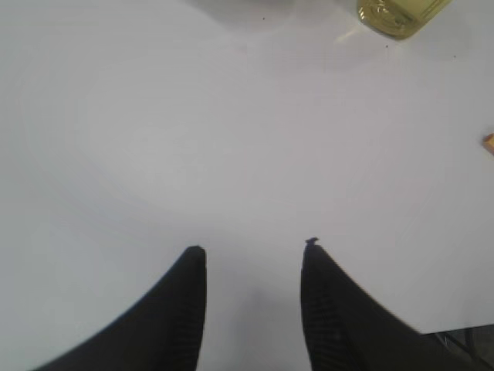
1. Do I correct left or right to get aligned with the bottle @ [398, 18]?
right
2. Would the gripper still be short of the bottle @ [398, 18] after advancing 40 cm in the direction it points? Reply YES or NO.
NO
